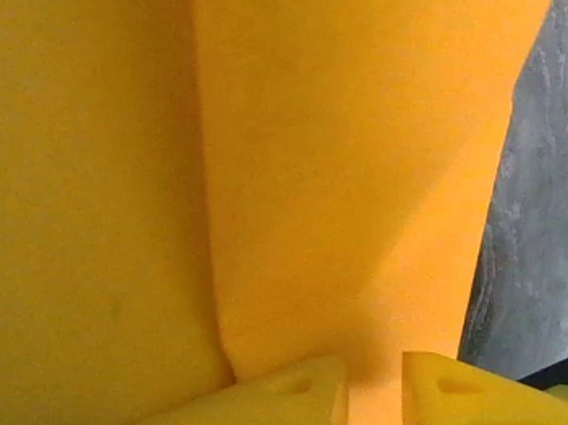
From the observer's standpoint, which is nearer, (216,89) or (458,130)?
(216,89)

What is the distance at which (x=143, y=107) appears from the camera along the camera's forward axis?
6.2cm

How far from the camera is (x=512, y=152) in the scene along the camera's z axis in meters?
0.13

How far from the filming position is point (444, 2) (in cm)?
7.9

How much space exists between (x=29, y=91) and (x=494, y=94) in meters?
0.07

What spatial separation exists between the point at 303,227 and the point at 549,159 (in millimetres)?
91

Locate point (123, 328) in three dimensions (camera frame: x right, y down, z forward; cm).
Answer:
(-1.6, 1.2, 7.0)

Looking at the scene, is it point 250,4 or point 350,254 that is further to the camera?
point 350,254

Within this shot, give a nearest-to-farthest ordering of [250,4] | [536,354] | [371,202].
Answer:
[250,4], [371,202], [536,354]

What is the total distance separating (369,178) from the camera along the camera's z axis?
84 mm

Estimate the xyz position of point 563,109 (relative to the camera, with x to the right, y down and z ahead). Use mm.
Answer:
(67, -25, 144)

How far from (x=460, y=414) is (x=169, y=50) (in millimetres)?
50

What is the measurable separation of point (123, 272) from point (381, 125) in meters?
0.04

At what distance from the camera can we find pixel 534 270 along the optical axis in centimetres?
16.3

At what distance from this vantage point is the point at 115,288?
0.07 meters

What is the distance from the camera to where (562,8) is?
0.410 ft

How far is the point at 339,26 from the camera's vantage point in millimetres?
72

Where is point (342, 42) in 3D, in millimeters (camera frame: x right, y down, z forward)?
(7, -20, 73)

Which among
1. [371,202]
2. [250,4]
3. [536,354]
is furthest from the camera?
[536,354]

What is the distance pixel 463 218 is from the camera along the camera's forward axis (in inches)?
4.10
